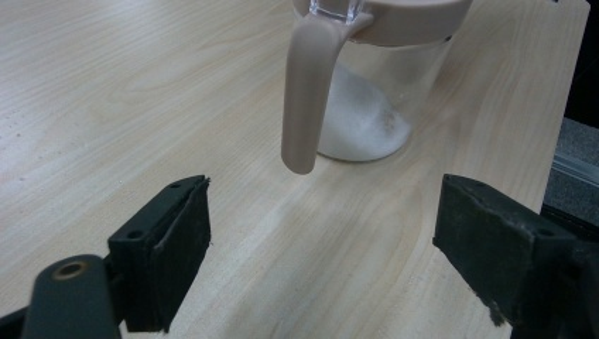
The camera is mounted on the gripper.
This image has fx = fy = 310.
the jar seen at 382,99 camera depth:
0.15 metres.
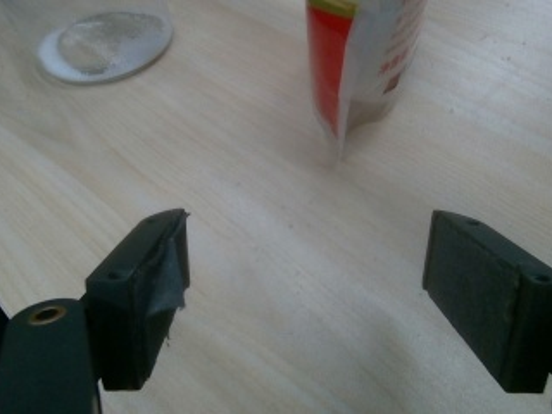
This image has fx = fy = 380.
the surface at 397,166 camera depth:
0.16 metres.
